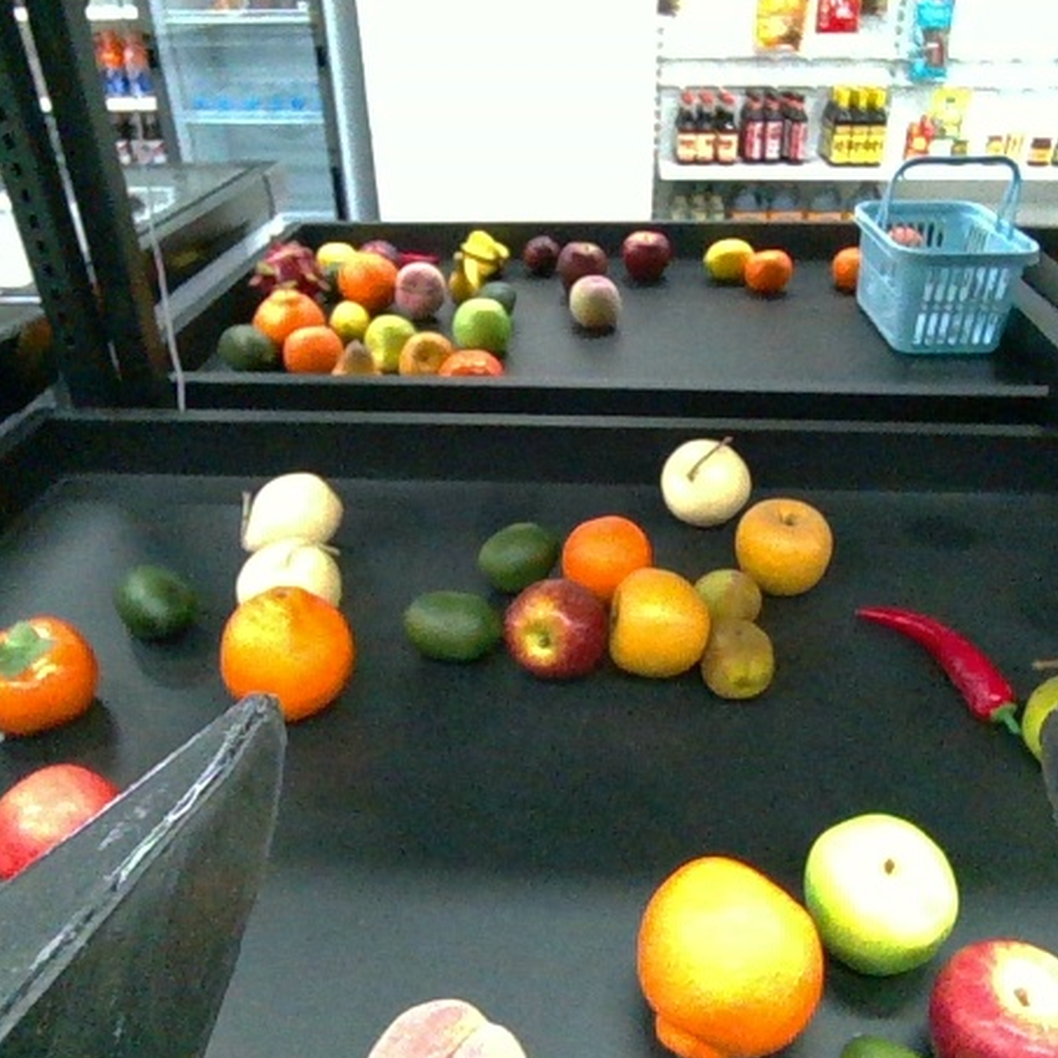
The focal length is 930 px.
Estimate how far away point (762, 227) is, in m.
1.74
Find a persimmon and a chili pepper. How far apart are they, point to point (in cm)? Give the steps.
Persimmon: pixel (31, 673), depth ≈ 66.1 cm
Chili pepper: pixel (951, 659), depth ≈ 73.4 cm
Offset across the image ≈ 68.7 cm
Depth offset = 73.4 − 66.1 = 7.3 cm
Total distance = √(offset across the image² + depth offset²) = √(68.7² + 7.3²) = 69.1 cm
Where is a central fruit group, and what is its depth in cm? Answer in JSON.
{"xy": [638, 594], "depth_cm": 72.9}
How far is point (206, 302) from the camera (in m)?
1.37
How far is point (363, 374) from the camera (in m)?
1.12
